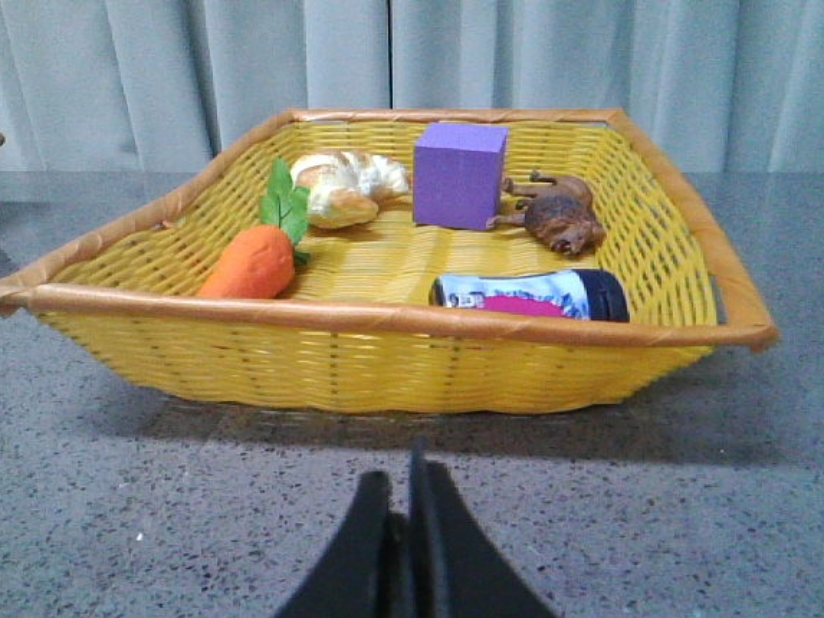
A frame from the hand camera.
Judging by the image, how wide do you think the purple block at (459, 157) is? I'd estimate 2.4 in.
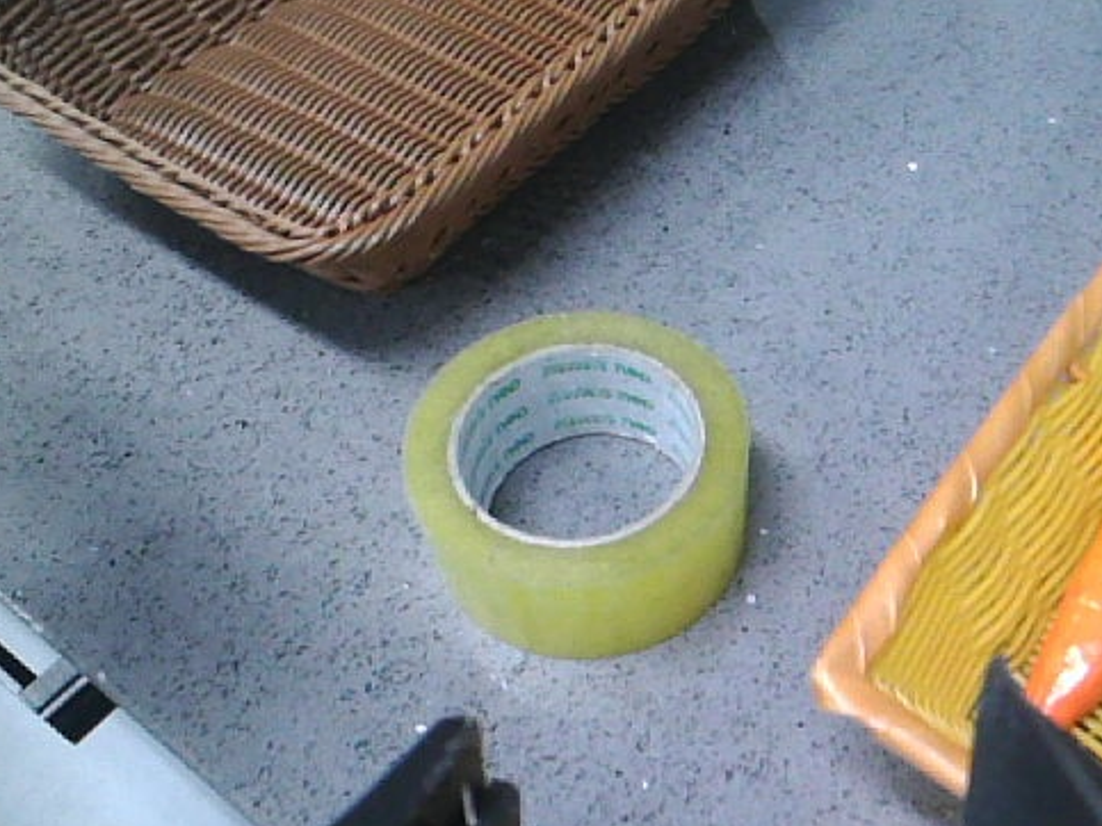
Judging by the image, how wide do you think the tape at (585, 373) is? I'd estimate 4.2 in.
